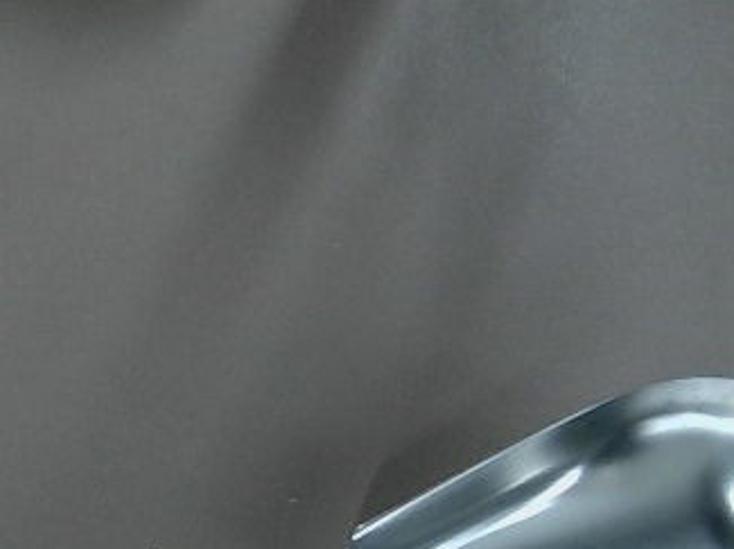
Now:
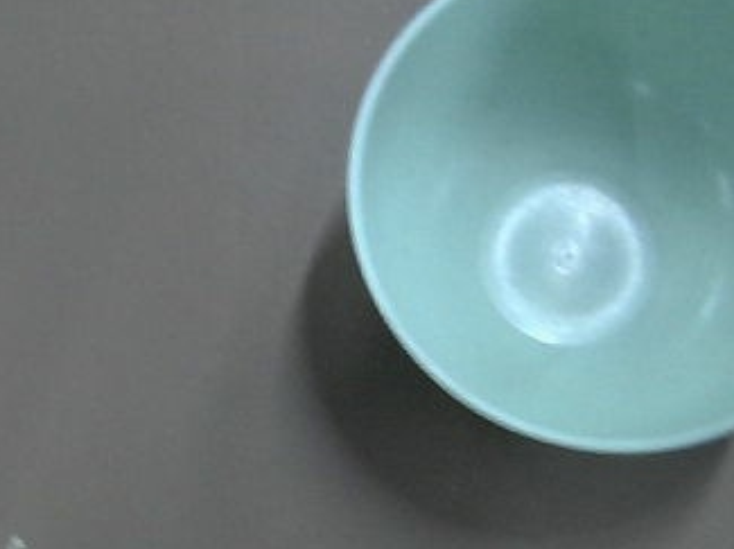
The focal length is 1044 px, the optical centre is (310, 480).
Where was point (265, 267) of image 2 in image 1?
out of view
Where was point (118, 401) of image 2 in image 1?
out of view
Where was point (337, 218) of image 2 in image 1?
out of view
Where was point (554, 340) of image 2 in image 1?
out of view
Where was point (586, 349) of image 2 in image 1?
out of view
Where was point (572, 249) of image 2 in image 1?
out of view
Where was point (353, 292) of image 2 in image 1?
out of view
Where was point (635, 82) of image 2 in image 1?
out of view
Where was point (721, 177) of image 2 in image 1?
out of view
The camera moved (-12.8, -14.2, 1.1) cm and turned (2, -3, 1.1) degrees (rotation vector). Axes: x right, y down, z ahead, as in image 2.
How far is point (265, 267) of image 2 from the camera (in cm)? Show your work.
Same point in image 1: out of view, so can't triangulate
Depth ≈ 32.0 cm
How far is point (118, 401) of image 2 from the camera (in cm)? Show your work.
Same point in image 1: out of view, so can't triangulate
Depth ≈ 31.8 cm
